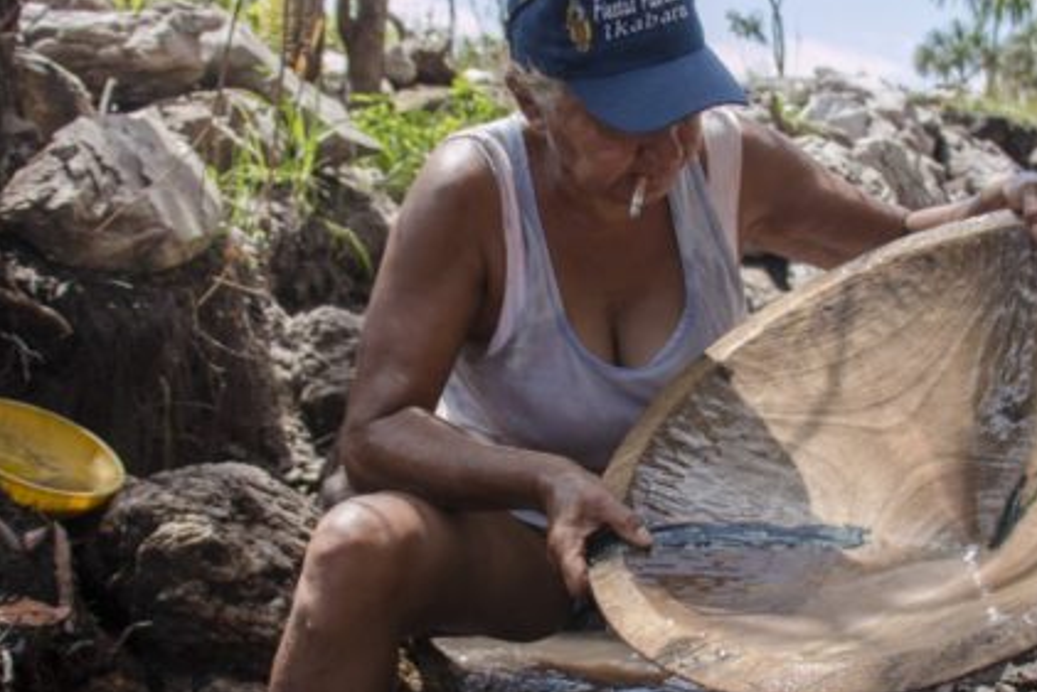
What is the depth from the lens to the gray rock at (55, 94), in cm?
396.4
